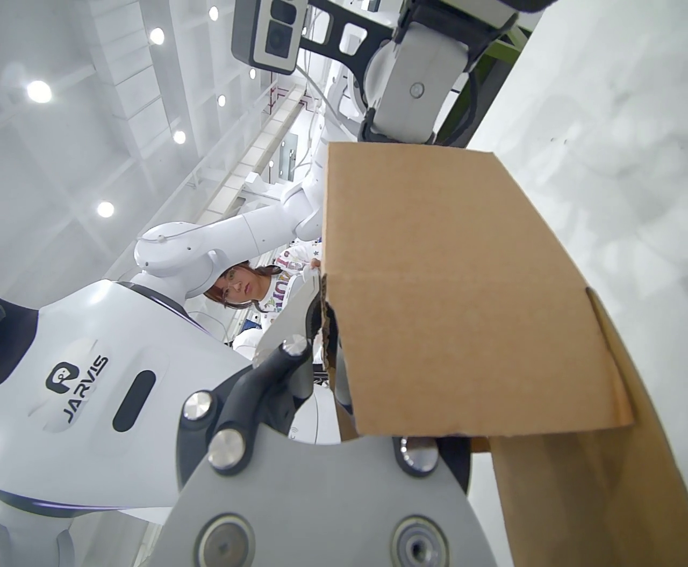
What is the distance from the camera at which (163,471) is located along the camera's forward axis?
289 millimetres

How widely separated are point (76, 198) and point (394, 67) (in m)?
5.152

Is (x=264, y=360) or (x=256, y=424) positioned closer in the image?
(x=256, y=424)

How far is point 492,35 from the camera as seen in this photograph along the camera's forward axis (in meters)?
0.112

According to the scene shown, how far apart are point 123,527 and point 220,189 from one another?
19.801 ft

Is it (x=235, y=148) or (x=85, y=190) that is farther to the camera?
(x=235, y=148)

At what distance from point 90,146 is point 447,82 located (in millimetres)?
5232

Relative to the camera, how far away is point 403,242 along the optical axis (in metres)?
0.080

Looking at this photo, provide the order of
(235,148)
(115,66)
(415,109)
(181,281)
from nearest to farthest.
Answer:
(415,109) < (181,281) < (115,66) < (235,148)

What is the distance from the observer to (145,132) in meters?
4.031

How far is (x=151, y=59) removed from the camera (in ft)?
12.516

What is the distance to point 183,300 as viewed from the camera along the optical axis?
46.5cm

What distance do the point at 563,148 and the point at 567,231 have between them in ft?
0.302

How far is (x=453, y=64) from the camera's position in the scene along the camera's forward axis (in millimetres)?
132

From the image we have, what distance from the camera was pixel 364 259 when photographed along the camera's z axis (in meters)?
0.075

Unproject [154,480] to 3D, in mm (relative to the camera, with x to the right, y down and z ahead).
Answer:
(-216, 253, 283)

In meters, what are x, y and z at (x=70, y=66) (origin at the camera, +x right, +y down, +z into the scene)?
(-3.434, -2.661, 2.910)

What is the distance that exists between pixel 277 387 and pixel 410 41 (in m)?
0.174

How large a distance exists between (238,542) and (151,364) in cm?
35.3

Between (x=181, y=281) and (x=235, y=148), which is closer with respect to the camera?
(x=181, y=281)

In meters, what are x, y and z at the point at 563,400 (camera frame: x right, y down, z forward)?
(0.054, 0.031, 0.055)

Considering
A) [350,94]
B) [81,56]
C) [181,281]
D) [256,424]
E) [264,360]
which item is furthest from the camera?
[81,56]

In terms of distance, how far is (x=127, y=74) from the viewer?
3.526 meters
